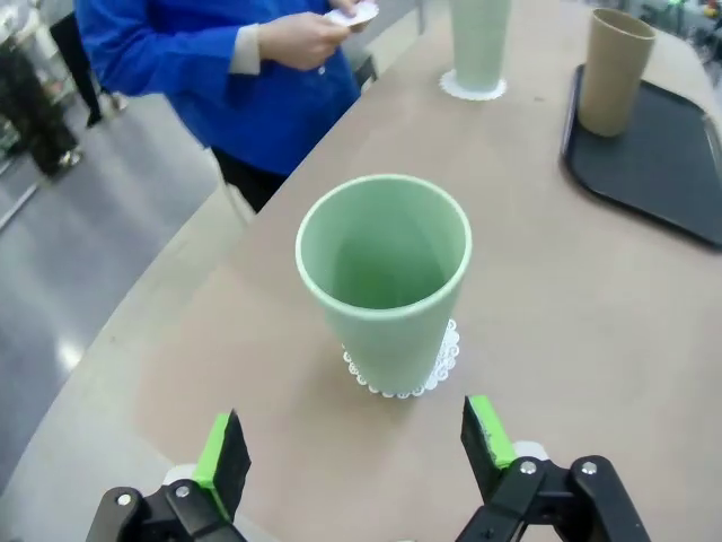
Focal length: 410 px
How far away from the viewer does the surface at (31,436) sit, in m? Return JSON.
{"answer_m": 1.171}
Looking at this photo, what's the depth of the surface at (28,409), in m? Return JSON.
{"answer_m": 1.234}
Could you work out the distance between the surface at (587,174) and the surface at (527,225), in m? Return JSON.
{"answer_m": 0.120}
Depth of the surface at (527,225) from the viewer, in m? Return JSON.
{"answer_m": 0.385}
Give me the range from the camera to the surface at (151,306). (in m) Return JSON.
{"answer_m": 1.457}
depth of the surface at (315,516)
(in m) Return JSON.
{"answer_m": 0.265}
Depth reading at the surface at (587,174), in m? Return JSON.
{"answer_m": 0.413}
